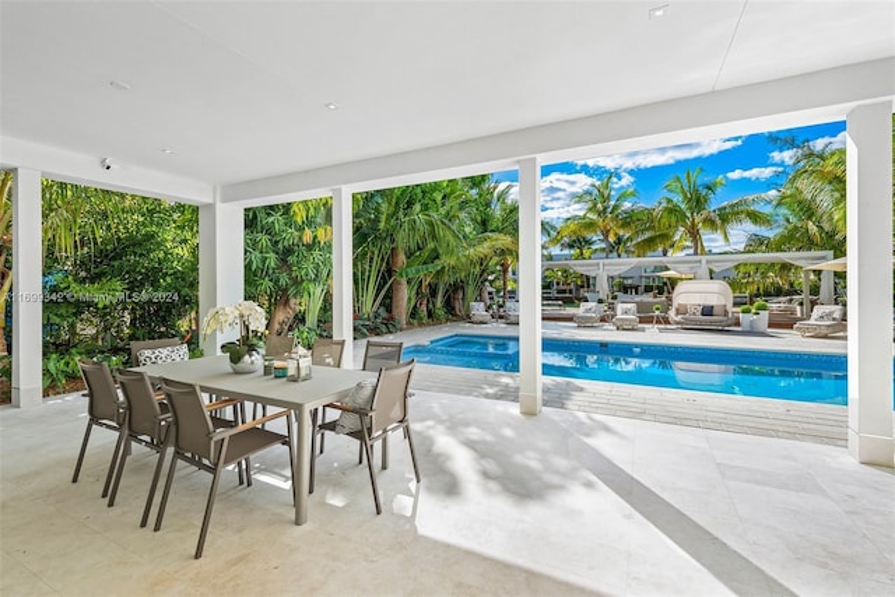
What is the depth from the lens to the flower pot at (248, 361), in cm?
355.6
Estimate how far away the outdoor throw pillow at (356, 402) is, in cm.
287.5
